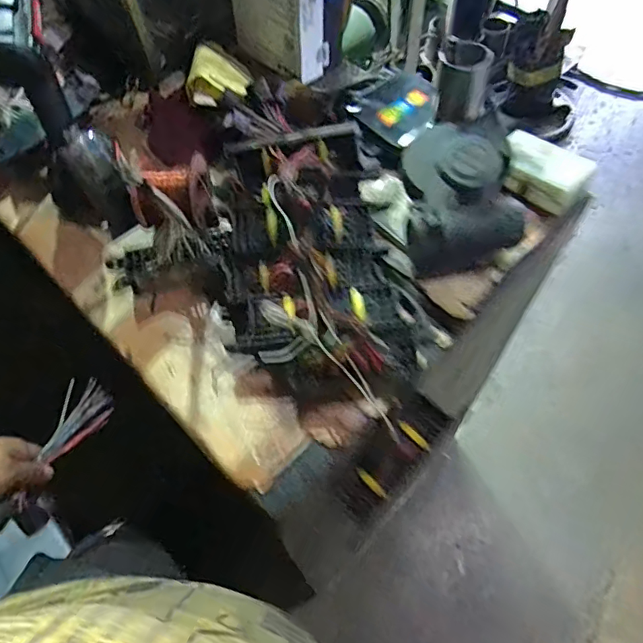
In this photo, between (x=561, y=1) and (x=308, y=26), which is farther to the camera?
(x=561, y=1)

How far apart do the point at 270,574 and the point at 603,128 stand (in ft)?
6.368

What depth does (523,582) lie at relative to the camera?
3.602 ft

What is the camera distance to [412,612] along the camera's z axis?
1117 mm

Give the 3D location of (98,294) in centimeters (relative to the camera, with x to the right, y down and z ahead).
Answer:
(-23.5, -2.9, 52.5)

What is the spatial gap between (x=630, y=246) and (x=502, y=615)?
1.194 meters

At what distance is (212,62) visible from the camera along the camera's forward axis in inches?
25.61

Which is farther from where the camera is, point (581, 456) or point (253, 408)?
point (581, 456)

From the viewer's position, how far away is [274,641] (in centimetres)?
32.1

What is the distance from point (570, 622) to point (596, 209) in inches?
50.46

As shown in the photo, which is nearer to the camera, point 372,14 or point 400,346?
point 400,346

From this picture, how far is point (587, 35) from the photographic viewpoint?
2175mm

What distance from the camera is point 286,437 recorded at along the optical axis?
1.451ft

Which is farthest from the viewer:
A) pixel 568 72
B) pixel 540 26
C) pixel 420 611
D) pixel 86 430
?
pixel 568 72

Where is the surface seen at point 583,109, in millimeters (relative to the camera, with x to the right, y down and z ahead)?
(1012, -819, 1919)

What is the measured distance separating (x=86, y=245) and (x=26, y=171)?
15.0 cm

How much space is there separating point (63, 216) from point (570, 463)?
1.237 metres

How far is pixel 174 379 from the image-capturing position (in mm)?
474

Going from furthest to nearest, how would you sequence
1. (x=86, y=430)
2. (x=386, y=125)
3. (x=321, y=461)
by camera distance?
(x=386, y=125)
(x=86, y=430)
(x=321, y=461)

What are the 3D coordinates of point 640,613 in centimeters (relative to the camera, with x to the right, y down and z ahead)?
(69.1, 63.4, 108.0)

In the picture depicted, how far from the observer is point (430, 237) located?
473mm

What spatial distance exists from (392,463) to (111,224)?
40.6 centimetres

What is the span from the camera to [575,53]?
215.7 cm
